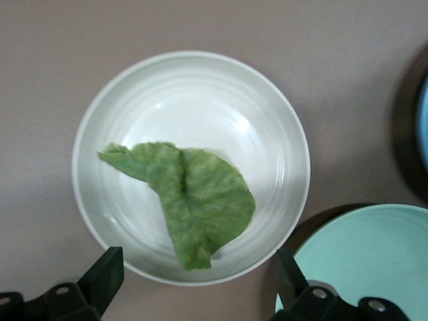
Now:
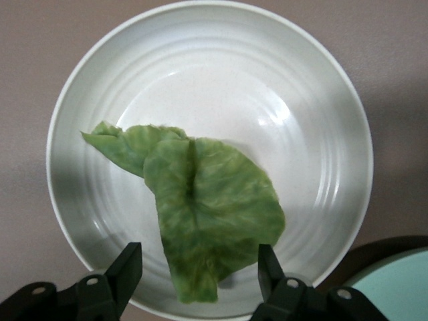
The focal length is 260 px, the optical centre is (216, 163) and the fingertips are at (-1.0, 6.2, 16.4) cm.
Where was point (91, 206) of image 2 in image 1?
[107, 207]
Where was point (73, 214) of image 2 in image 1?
[95, 215]
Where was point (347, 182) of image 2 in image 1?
[295, 170]
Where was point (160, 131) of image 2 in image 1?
[157, 146]
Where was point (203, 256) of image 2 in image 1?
[197, 234]
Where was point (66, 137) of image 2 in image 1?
[86, 157]
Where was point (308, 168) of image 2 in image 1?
[267, 162]
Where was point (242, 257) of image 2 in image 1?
[226, 233]
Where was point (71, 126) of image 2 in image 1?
[89, 148]
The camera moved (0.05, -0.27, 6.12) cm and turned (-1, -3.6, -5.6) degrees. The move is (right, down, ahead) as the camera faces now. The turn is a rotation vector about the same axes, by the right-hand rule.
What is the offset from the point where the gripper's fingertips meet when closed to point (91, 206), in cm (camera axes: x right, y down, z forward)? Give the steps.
Match in image 1: (107, 207)
Lens distortion: small
Corrected for the turn = (107, 207) rotated by (1, 3.6, 5.6) degrees = (123, 192)
Disparity in x = 123 - 91 = 32 px
Pixels from centre = 123 - 216 = -93 px
Depth = (focal length * move right - pixels from centre * move ahead) / disparity = (260 * 0.05 - (-93) * 6.12) / 32 = (13 - (-569.16)) / 32 = 582.16 / 32 = 18.2 cm
Right of the camera = (x - centre x) * depth / focal length = (91 - 216) * 18.2 / 260 = -8.8 cm
Down from the camera = (y - centre y) * depth / focal length = (206 - 163) * 18.2 / 260 = 3.0 cm
From the fingertips = (right, down, depth) - fingertips = (-8.8, 3.0, 18.2) - (-1.0, 6.2, 16.4) = (-7.8, -3.2, 1.8) cm
Would closing now pinch that exact spot? no
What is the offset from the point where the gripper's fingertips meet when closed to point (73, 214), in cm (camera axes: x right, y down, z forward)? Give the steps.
Match in image 1: (95, 215)
Lens distortion: small
Corrected for the turn = (95, 215) rotated by (1, 3.6, 5.6) degrees = (111, 198)
Disparity in x = 111 - 73 = 38 px
Pixels from centre = 111 - 216 = -105 px
Depth = (focal length * move right - pixels from centre * move ahead) / disparity = (260 * 0.05 - (-105) * 6.12) / 38 = (13 - (-642.6)) / 38 = 655.6 / 38 = 17.3 cm
Right of the camera = (x - centre x) * depth / focal length = (73 - 216) * 17.3 / 260 = -9.5 cm
Down from the camera = (y - centre y) * depth / focal length = (214 - 163) * 17.3 / 260 = 3.4 cm
From the fingertips = (right, down, depth) - fingertips = (-9.5, 3.4, 17.3) - (-1.0, 6.2, 16.4) = (-8.5, -2.8, 0.9) cm
Would closing now pinch that exact spot? no
